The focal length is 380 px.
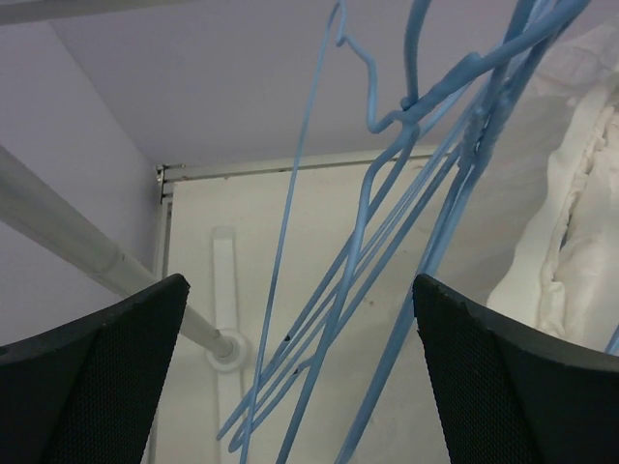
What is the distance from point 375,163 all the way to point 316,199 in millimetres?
119

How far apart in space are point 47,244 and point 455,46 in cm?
50.6

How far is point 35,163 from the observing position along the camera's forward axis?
37.7 cm

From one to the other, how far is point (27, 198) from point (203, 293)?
449mm

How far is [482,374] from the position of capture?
0.294ft

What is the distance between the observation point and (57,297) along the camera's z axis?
0.390m

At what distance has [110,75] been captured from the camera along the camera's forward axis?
0.487 metres

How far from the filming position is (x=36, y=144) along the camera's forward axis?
0.381m

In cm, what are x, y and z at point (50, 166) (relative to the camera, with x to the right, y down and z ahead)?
(-28.5, -7.3, 40.0)

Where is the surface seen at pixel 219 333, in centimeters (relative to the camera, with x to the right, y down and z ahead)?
(-10.6, 10.7, 41.2)

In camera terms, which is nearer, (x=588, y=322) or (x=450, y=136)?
(x=588, y=322)

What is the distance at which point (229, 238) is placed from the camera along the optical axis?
60.1 centimetres

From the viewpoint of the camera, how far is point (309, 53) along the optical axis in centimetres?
47.9

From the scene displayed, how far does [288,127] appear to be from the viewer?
1.990 ft

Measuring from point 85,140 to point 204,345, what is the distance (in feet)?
0.988

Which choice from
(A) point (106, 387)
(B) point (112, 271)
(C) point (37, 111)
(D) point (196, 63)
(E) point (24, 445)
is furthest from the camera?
(D) point (196, 63)

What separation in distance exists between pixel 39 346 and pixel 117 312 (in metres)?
0.025

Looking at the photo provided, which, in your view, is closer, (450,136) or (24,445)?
(24,445)

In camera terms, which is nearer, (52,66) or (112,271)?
(112,271)

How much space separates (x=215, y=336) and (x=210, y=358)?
13.1cm

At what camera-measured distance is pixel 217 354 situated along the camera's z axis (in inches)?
18.36

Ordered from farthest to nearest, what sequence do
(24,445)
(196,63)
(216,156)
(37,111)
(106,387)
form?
(216,156) > (196,63) > (37,111) > (106,387) > (24,445)

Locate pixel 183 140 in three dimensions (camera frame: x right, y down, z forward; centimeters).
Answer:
(-21.7, -15.5, 61.6)
